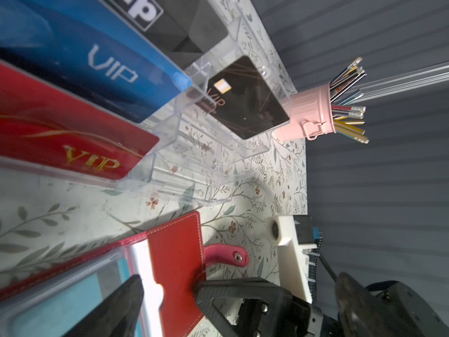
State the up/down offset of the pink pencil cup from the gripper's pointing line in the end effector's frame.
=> 1 mm up
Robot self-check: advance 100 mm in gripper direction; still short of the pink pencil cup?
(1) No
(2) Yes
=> (2)
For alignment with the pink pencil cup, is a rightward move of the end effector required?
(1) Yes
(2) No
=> (1)
